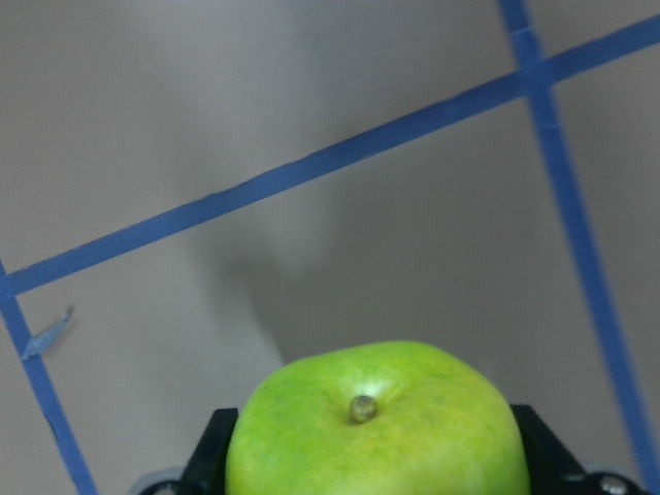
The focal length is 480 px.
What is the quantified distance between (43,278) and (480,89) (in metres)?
0.196

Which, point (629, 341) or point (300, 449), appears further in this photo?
point (629, 341)

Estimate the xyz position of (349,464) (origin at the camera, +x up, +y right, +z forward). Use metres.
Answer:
(-0.052, 0.004, 0.116)

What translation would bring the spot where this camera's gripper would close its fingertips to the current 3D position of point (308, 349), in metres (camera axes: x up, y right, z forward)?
(0.016, -0.022, 0.040)

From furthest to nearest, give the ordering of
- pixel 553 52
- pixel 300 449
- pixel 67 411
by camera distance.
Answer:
pixel 67 411, pixel 553 52, pixel 300 449

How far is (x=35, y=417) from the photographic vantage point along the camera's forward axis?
0.696ft

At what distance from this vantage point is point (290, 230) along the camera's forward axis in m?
0.195

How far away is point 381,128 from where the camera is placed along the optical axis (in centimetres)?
18.8

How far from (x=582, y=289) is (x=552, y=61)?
89 millimetres

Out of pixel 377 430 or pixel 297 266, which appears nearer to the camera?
pixel 377 430

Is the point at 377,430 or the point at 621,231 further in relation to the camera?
the point at 621,231

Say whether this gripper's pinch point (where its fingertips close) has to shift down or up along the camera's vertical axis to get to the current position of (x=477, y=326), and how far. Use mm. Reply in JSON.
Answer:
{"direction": "up", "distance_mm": 26}

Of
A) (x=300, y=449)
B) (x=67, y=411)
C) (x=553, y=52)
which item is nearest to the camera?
(x=300, y=449)

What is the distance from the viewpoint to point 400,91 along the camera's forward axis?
186mm

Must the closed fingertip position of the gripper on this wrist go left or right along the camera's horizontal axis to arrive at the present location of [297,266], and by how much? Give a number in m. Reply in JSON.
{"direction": "left", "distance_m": 0.027}

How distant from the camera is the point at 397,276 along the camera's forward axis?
0.194 metres

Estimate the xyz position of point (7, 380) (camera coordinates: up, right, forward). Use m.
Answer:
(-0.058, -0.144, 0.211)

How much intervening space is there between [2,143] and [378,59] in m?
0.159

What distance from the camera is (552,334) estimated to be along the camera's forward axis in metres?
0.193

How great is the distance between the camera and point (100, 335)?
0.674ft

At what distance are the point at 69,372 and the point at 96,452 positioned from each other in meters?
0.038

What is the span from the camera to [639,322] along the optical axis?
0.190 m

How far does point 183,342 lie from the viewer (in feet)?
0.667

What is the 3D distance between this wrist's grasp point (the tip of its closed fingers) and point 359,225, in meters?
0.075

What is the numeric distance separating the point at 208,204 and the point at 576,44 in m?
0.155

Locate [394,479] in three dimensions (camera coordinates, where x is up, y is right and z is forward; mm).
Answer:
(-54, 14, 112)

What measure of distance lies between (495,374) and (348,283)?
0.072m
